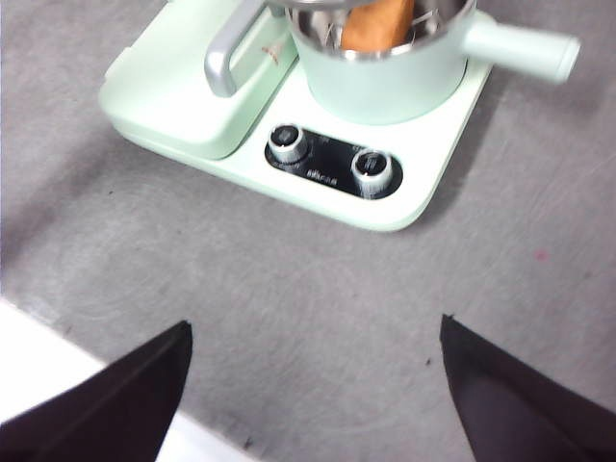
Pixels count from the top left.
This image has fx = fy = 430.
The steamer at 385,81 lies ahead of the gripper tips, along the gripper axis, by twenty-six centimetres.
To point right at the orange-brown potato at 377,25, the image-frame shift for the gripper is up.
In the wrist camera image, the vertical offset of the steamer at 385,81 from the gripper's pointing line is six centimetres up.
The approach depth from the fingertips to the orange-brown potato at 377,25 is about twenty-nine centimetres.
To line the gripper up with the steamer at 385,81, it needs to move six centimetres right.
